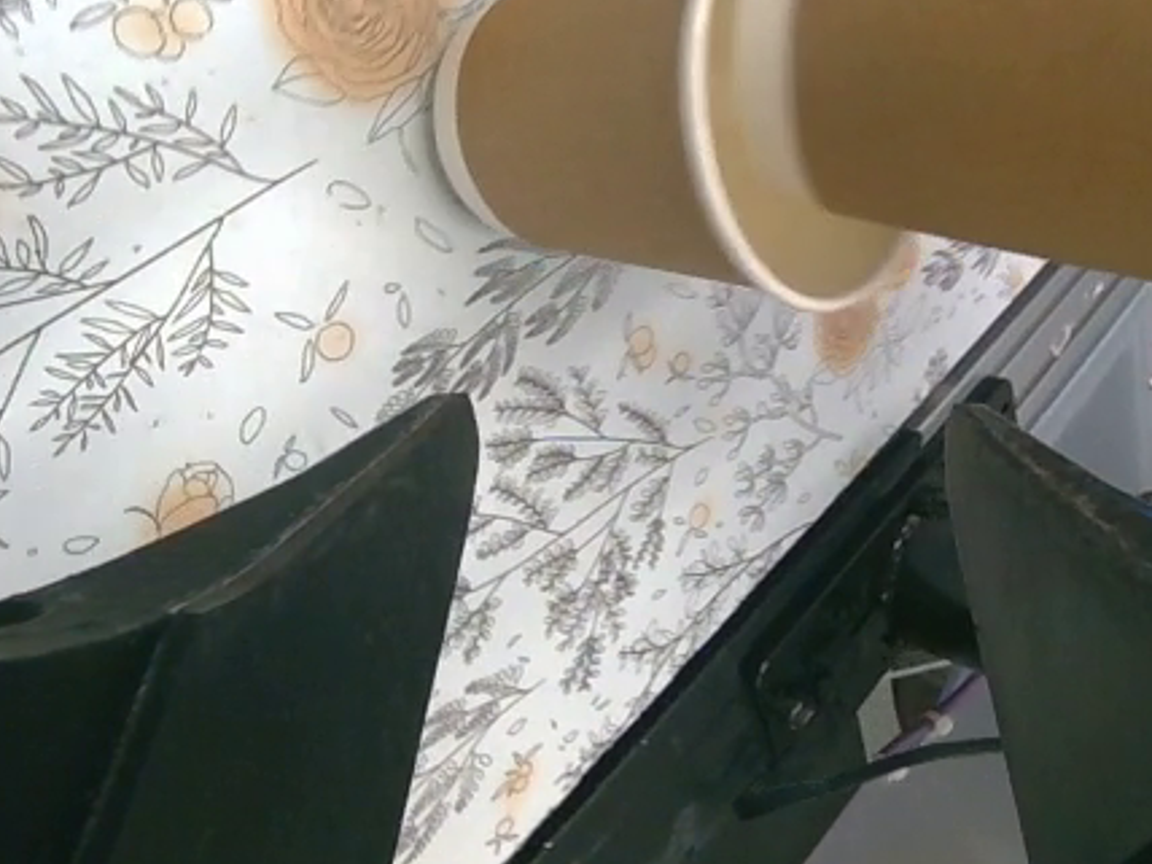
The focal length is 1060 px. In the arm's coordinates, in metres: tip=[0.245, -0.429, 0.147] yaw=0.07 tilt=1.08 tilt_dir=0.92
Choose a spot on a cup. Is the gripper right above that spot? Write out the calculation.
Cup: at (1051, 49)
Going straight down, the gripper lands at: (259, 325)
Offset right in the image: about 0.046 m
Offset up in the image: about 0.054 m
Image right, in the arm's axes = (cos(yaw), sin(yaw)) = (cos(0.07), sin(0.07)) = (0.998, 0.070)
Image up, in the arm's axes = (-sin(yaw), cos(yaw)) = (-0.070, 0.998)
Move = offset right * image right + offset up * image up = 0.046 * (0.998, 0.070) + 0.054 * (-0.070, 0.998) = (0.042, 0.057) m
Goal = tip + move = (0.245, -0.429) + (0.042, 0.057) = (0.287, -0.372) m
Distance to move = sqrt(0.042^2 + 0.057^2) = 0.071 m
Lined up (within 0.02 m)? 0.071 >= 0.02, so no
